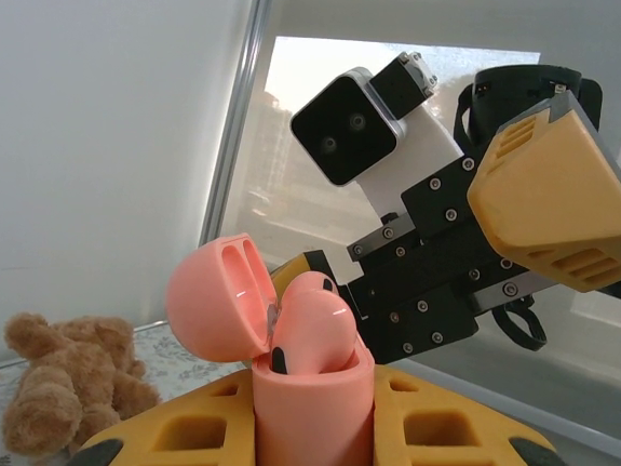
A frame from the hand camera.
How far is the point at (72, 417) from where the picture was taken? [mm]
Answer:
385
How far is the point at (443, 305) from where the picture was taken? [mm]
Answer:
185
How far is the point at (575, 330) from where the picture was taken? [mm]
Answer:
722
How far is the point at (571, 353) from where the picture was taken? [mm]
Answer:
723
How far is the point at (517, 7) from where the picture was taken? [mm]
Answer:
748
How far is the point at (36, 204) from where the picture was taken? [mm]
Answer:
633
